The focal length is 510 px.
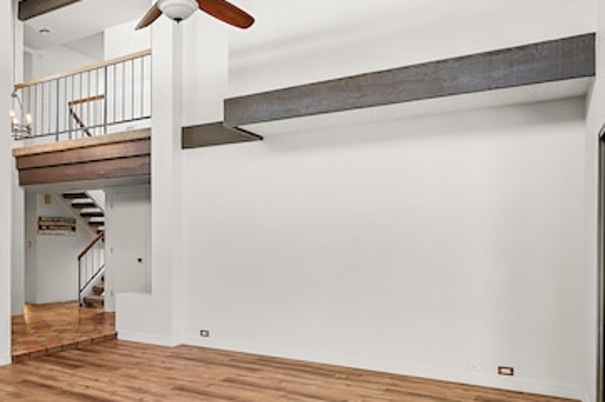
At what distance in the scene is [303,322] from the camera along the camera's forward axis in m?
5.66

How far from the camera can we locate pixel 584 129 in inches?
188

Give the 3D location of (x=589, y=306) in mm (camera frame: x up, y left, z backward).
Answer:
(-803, -2086, -4169)

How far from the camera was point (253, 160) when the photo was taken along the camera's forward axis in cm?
609

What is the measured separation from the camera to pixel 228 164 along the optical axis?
20.4ft

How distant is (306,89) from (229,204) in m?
1.76

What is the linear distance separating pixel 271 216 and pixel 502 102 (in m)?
2.49

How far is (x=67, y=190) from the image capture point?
9.01 meters

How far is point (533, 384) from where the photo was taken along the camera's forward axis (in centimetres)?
474

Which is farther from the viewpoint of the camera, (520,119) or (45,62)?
(45,62)

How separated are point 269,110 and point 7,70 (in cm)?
289

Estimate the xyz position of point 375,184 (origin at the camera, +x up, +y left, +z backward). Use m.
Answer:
(0.15, -0.70, -5.48)

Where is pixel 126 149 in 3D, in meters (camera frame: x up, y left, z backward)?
(0.72, 2.45, -6.93)

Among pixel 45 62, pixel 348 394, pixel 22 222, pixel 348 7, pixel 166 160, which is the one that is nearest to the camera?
pixel 348 394

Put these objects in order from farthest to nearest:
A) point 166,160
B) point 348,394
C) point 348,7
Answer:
point 166,160
point 348,7
point 348,394

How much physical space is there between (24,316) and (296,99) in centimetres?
610

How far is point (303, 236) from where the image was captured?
18.8ft

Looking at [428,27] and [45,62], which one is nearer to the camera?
[428,27]

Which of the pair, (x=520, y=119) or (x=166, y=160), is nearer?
(x=520, y=119)

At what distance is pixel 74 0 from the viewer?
26.8ft

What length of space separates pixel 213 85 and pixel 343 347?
3.49 meters

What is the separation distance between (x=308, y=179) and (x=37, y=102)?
7135 mm

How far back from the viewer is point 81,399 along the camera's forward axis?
156 inches
